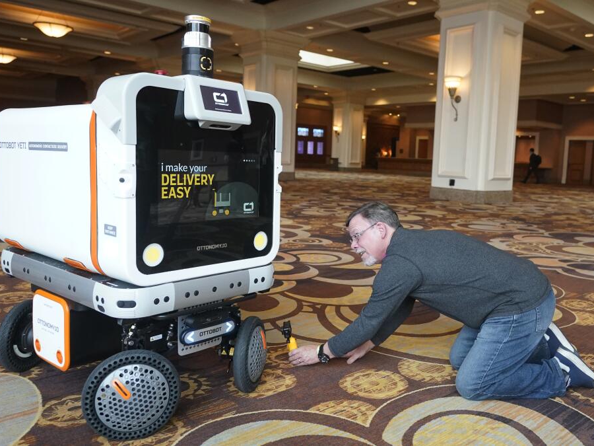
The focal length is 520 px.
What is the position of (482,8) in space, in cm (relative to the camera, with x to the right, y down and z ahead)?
(309, -356, 861)

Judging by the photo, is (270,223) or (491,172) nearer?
(270,223)

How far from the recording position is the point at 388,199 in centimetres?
908

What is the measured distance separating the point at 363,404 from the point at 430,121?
23.3 meters

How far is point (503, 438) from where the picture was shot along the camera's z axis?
1.48 meters

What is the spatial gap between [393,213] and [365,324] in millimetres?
381

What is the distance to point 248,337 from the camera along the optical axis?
5.36 feet

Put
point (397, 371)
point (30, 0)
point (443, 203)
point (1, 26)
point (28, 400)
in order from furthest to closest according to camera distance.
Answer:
point (1, 26) → point (30, 0) → point (443, 203) → point (397, 371) → point (28, 400)

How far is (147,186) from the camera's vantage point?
1.35 meters

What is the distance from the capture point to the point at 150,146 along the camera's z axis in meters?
1.35

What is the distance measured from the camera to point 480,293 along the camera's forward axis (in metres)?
1.72

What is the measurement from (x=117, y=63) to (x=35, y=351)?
1803cm

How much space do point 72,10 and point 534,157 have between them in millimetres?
15636

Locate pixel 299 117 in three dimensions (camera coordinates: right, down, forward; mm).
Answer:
(137, -6012, 29797)

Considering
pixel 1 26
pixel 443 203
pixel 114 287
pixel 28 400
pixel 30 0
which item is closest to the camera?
pixel 114 287

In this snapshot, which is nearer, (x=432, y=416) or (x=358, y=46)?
(x=432, y=416)

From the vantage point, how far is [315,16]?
1067 centimetres

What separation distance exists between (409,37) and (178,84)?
12.3 m

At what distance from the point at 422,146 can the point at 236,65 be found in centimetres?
1418

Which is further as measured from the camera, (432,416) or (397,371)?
(397,371)

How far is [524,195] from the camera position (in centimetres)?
1203

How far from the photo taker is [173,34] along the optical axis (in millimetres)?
14548

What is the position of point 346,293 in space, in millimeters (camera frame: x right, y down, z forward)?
(287, 402, 2983)
